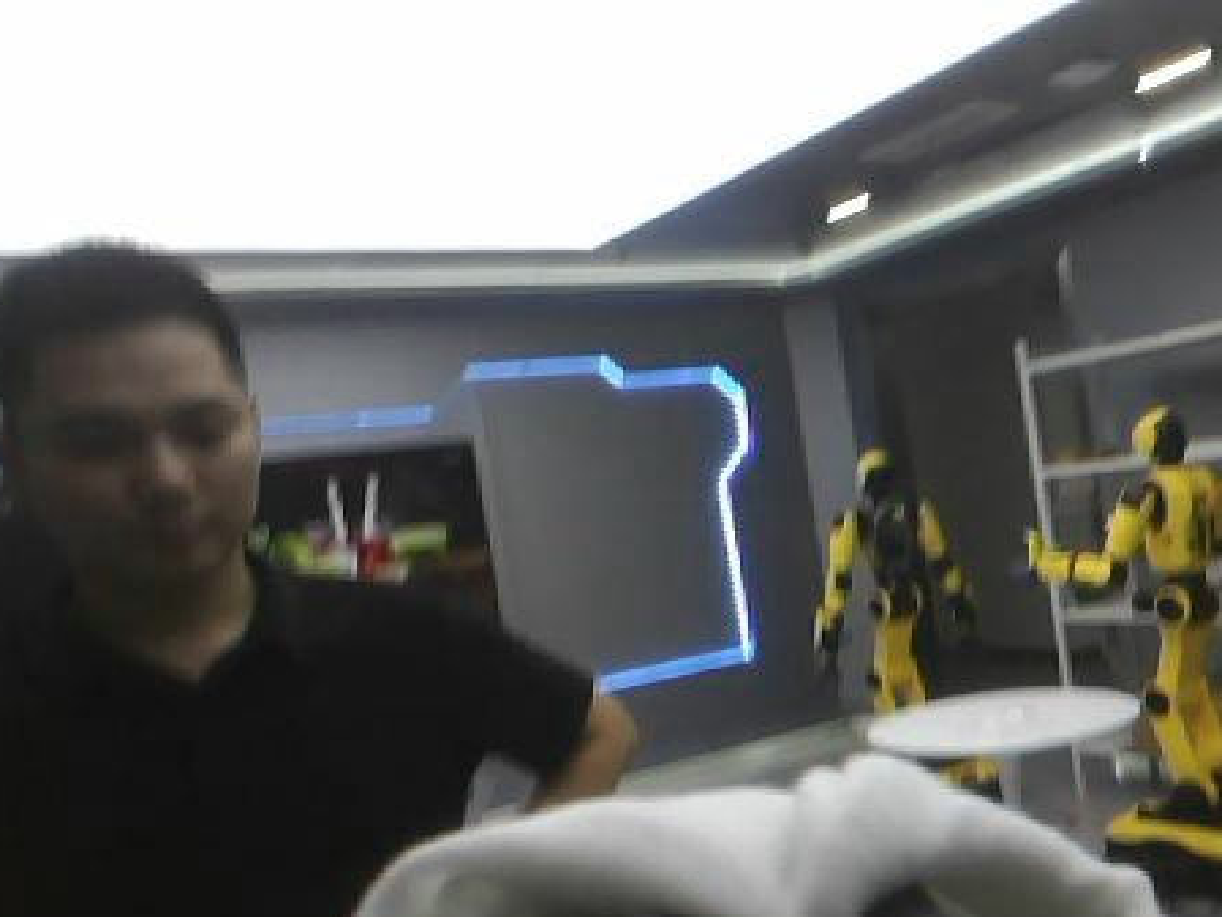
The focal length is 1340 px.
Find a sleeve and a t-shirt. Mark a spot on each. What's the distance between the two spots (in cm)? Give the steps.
Sleeve: at (521, 700), depth ~ 116.2 cm
T-shirt: at (164, 844), depth ~ 95.9 cm
Gap across the image ~ 22.5 cm
Depth gap = 116.2 - 95.9 = 20.3 cm
Total distance = sqrt(gap across the image**2 + depth gap**2) = sqrt(22.5**2 + 20.3**2) = 30.3 cm
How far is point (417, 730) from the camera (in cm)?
108.9
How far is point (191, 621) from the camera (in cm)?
97.5
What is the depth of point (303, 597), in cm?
106.0
